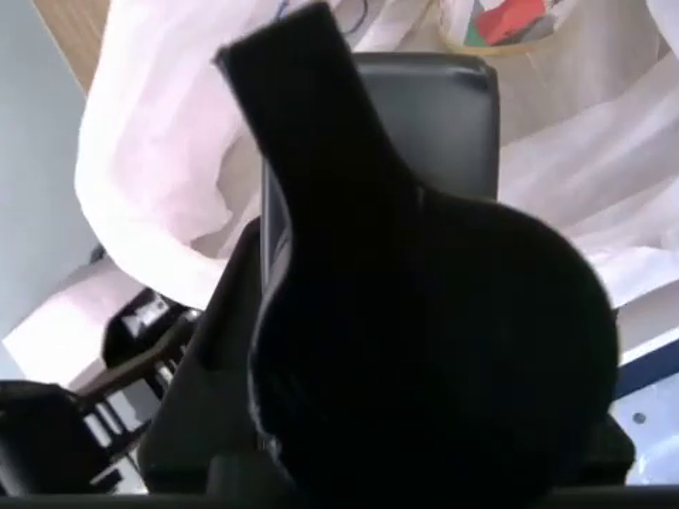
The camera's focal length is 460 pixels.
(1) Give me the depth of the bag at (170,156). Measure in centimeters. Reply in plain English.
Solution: Along the camera's viewing axis, the bag at (170,156) is 20.7 centimeters out.
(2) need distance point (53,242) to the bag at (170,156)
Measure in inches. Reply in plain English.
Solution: The real-world distance between point (53,242) and the bag at (170,156) is approximately 46.3 inches.
